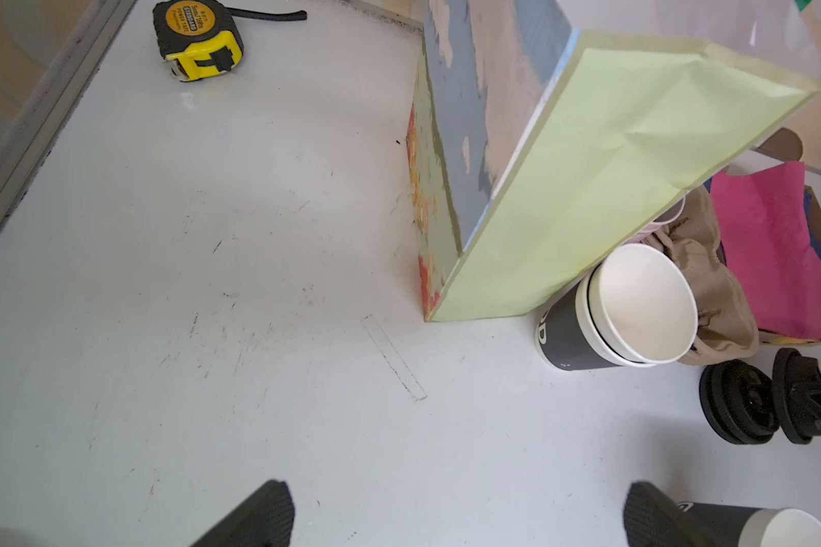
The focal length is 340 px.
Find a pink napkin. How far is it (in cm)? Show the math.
Location: (777, 267)
Endpoints: (752, 174), (807, 338)
Size in pixels = √((807 - 752)² + (338 - 174)²) = 173 px
Actual size ≈ 20.4 cm
Depth = focal length × actual size / size in pixels = 340 × 20.4 / 173 = 40.1 cm
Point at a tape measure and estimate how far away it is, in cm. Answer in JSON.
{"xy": [200, 43], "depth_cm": 32.4}
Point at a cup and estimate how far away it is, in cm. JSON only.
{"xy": [640, 295], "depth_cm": 26.6}
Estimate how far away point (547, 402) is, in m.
0.344
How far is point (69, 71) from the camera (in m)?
0.343
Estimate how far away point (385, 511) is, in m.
0.279
